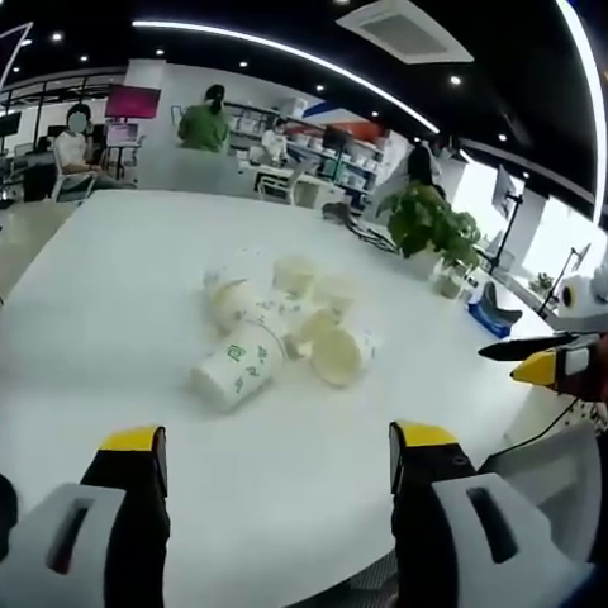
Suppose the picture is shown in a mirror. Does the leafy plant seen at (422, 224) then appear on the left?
yes

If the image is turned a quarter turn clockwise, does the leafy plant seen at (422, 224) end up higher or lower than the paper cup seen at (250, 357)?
lower

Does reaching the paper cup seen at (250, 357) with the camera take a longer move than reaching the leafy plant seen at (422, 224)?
no

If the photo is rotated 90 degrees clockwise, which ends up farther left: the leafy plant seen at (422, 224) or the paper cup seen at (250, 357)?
the paper cup

